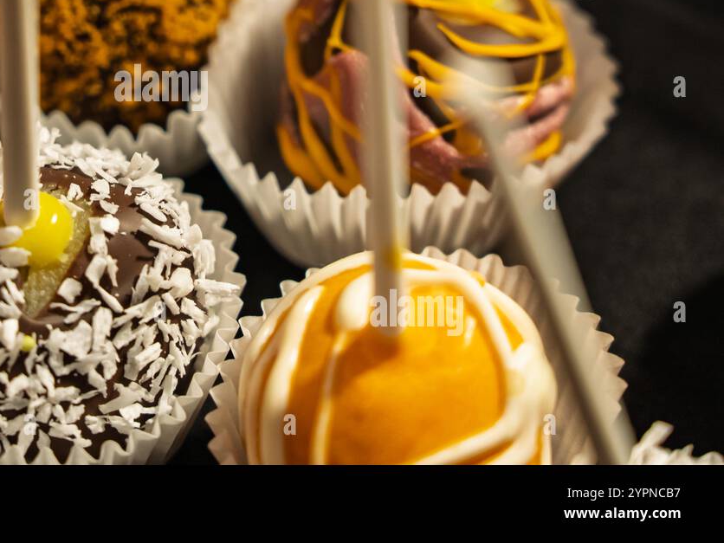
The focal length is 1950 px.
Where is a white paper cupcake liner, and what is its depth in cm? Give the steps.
Location: (345, 215)
Endpoints: (203, 137), (588, 150)
Size in pixels = sqrt((588 - 203)^2 + (150 - 137)^2) = 385 px
Physical size: about 5.8 cm
Distance from the camera = focal length * physical size / size in pixels = 1950 * 5.8 / 385 = 29.4 cm
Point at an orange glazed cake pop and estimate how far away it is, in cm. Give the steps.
Location: (397, 377)
Endpoints: (241, 372), (552, 372)
Size in pixels = 552 - 241 = 311 px
Physical size: about 3.8 cm
Distance from the camera = focal length * physical size / size in pixels = 1950 * 3.8 / 311 = 23.8 cm
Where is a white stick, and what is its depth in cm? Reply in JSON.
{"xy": [378, 24], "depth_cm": 20.2}
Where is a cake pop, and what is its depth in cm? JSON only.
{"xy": [51, 242], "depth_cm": 24.5}
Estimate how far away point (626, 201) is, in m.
0.300
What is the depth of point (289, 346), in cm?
24.2
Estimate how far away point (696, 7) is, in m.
0.324
